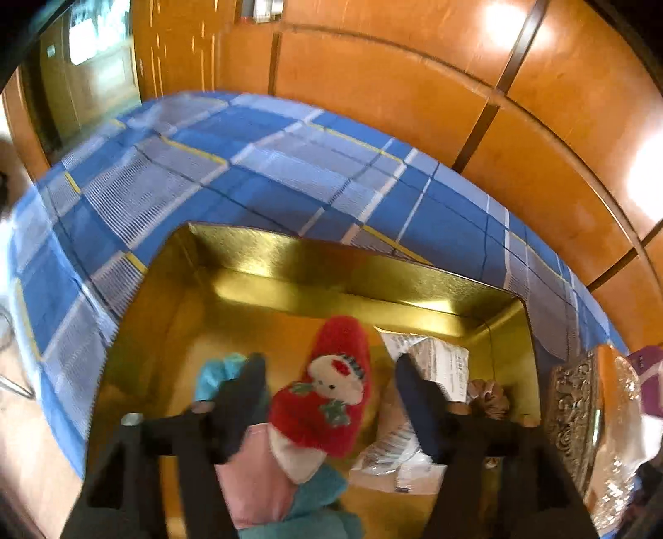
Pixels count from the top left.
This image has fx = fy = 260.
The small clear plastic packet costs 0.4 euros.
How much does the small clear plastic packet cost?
0.4 euros

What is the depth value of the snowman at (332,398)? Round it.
Roughly 12 cm.

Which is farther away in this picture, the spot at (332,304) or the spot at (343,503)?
The spot at (332,304).

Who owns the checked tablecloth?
The photo can't tell me who owns it.

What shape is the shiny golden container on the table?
Rectangular, with raised, sloping sides

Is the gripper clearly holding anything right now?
I can't tell for sure, as its black fingers are spread apart over the items in the container and any contact is unclear.

